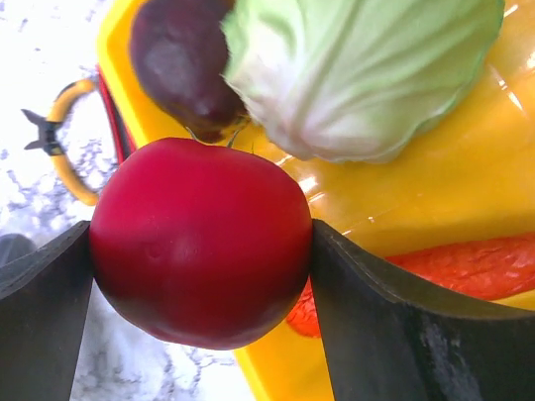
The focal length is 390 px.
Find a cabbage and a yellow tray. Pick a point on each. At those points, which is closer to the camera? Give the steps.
Cabbage: pixel (360, 39), depth ≈ 11.9 cm
Yellow tray: pixel (461, 184), depth ≈ 17.8 cm
Comparison: 11.9 < 17.8
Closer to the camera: cabbage
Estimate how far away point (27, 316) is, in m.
0.089
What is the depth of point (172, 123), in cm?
23.4
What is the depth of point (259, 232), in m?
0.113
